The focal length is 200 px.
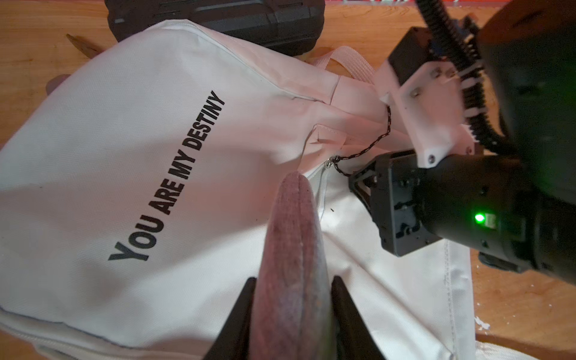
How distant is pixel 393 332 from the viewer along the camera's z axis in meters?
0.201

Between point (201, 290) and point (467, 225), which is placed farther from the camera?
point (201, 290)

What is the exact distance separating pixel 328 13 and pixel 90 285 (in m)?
0.442

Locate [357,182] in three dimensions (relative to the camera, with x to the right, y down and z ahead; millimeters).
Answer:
(70, 9, 216)

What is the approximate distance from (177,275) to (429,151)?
0.214 metres

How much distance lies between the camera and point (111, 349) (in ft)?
0.482

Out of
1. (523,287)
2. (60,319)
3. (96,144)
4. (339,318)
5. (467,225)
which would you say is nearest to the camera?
(339,318)

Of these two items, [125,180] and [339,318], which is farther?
[125,180]

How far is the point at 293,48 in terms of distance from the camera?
0.903ft

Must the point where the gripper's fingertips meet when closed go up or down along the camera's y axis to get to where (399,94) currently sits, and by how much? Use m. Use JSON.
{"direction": "up", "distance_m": 0.104}

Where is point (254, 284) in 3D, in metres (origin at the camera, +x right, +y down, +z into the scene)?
(-0.016, 0.044, 0.085)

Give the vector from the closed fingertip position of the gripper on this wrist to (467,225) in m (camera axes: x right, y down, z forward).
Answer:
(0.104, -0.022, 0.024)

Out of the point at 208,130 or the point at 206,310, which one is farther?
the point at 208,130

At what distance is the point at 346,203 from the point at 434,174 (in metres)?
0.101

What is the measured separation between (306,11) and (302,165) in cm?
18.0

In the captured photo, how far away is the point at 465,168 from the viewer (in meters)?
0.125

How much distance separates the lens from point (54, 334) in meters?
0.136

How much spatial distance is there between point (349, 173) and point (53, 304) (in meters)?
0.264

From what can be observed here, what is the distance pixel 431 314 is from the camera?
0.709 ft

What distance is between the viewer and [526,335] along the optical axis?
23.6cm

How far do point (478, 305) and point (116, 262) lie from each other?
0.375 meters

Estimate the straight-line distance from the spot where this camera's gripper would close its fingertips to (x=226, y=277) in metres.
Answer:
0.112

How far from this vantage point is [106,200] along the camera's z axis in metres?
0.166

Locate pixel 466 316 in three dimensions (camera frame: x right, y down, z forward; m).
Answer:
(0.186, 0.144, 0.216)

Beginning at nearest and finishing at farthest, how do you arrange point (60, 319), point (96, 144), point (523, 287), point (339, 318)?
point (339, 318) < point (60, 319) < point (96, 144) < point (523, 287)

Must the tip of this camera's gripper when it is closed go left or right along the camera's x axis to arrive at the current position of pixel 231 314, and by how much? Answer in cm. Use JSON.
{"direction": "left", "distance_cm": 2.1}

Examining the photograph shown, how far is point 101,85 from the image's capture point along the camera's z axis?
179 mm
